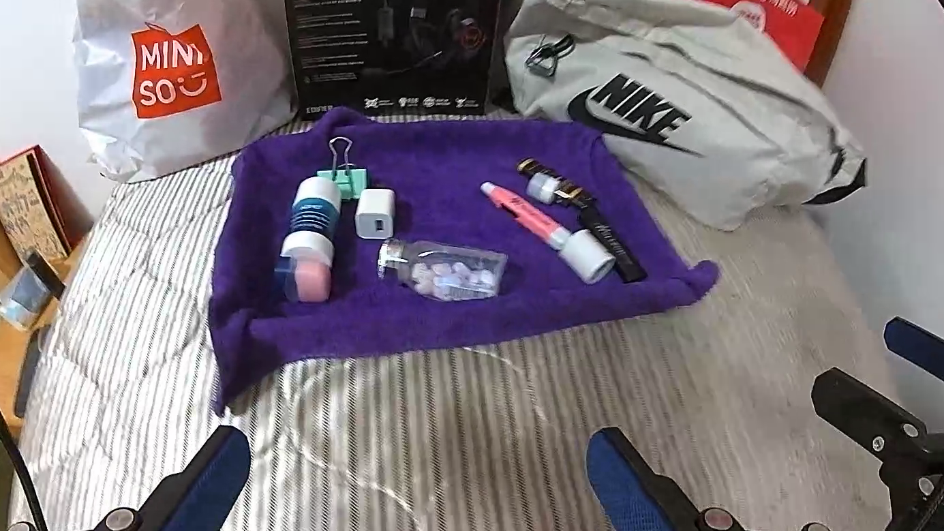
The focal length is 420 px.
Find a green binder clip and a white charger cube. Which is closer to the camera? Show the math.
Green binder clip: pixel (351, 178), depth ~ 33.8 cm
White charger cube: pixel (374, 203), depth ~ 30.6 cm
Compare the depths: 30.6 < 33.8
Answer: white charger cube
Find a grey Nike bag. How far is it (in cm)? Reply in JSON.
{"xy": [696, 101], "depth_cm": 28.7}
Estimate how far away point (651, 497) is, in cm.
7.5
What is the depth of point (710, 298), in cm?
30.2
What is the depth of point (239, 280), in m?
0.26
